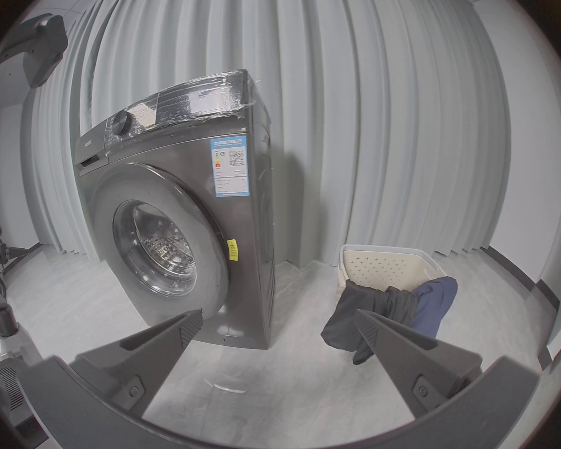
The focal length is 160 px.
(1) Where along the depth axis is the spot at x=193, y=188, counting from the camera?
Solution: 300 millimetres.
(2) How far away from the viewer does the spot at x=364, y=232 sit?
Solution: 930 millimetres.
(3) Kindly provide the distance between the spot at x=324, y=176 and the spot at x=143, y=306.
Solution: 1066 millimetres.
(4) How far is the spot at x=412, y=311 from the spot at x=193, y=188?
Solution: 639 millimetres.
